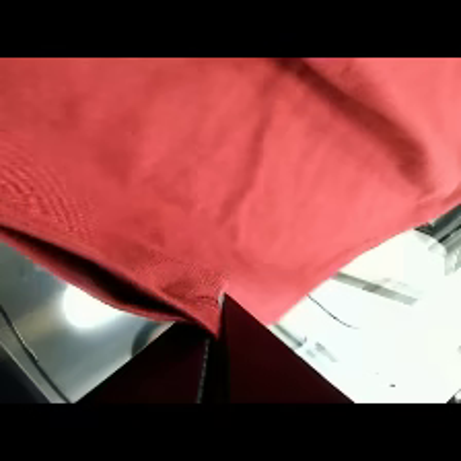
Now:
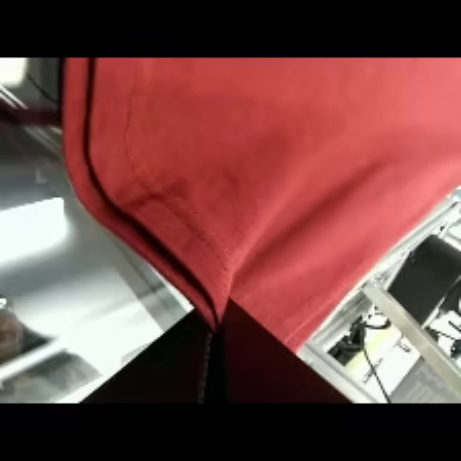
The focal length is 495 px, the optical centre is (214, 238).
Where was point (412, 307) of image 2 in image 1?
out of view
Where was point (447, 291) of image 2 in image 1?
out of view
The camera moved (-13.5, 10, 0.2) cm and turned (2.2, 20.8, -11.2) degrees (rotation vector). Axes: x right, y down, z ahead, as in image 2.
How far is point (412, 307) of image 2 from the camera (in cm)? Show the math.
Match in image 1: out of view, so can't triangulate
Estimated depth ≈ 73.3 cm
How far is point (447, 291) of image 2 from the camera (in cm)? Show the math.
Match in image 1: out of view, so can't triangulate
Estimated depth ≈ 69.2 cm
